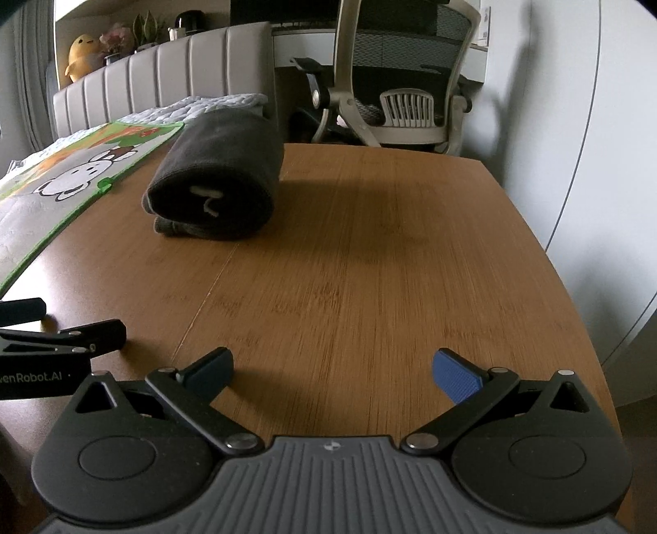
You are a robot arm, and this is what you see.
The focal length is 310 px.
Looking at the spot at pixel (83, 343) and the spot at pixel (254, 278), what sits nearer the lens is the spot at pixel (83, 343).
Between the spot at pixel (413, 89) and the spot at pixel (389, 342), the more distant from the lens is the spot at pixel (413, 89).
The camera depth at the spot at pixel (266, 41) is 38.1 inches.
In this photo, of the spot at pixel (506, 293) and the spot at pixel (467, 180), the one closer to the camera is the spot at pixel (506, 293).
The segment joining the spot at pixel (506, 293) and the spot at pixel (413, 89) has a length of 32.7 inches.
The segment joining the spot at pixel (83, 343) and the spot at pixel (389, 342) has a length of 6.6 inches.
